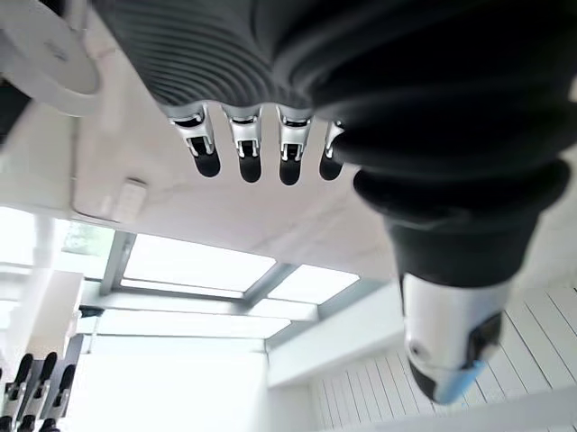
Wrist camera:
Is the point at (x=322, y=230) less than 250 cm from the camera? Yes.
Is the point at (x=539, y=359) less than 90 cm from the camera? No.
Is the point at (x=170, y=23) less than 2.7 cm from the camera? No.
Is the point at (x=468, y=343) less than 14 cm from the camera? Yes.
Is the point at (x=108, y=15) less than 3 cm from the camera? No.
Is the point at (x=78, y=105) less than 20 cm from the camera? No.
